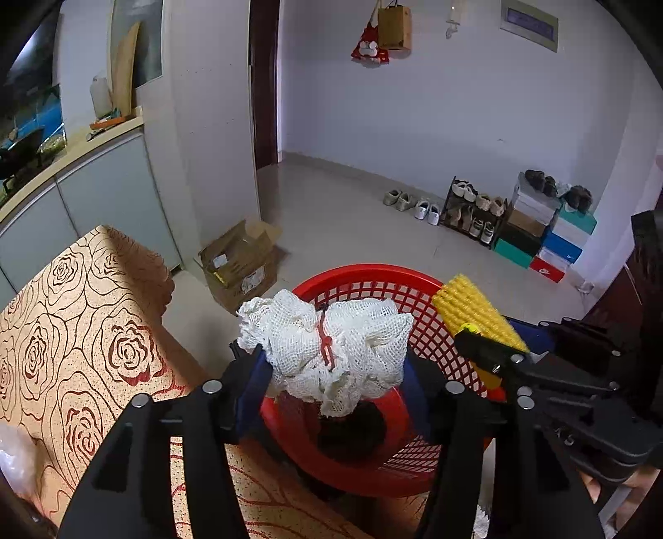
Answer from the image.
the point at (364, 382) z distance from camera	0.108 m
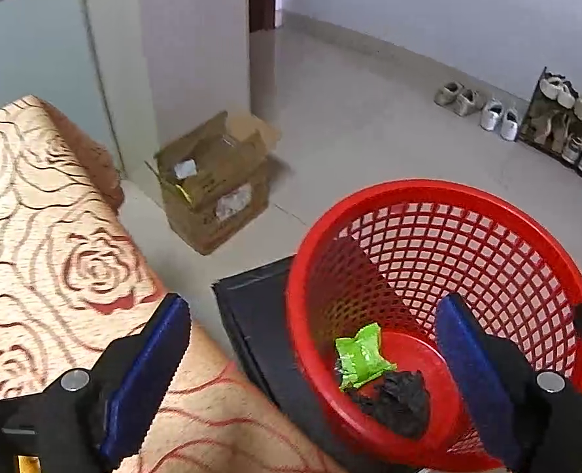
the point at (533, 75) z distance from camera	1.441 m
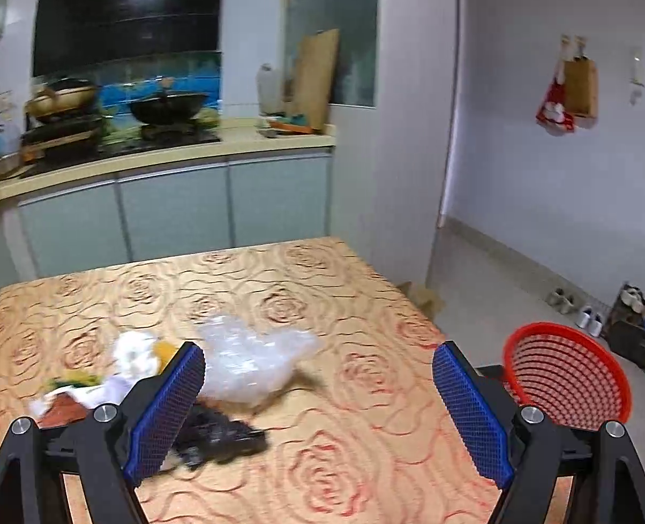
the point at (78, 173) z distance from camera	0.757 m
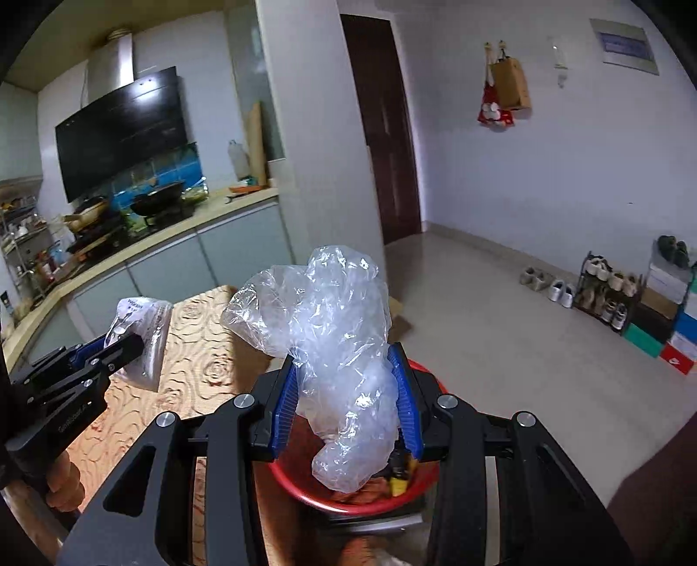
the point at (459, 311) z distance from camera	1.359 m
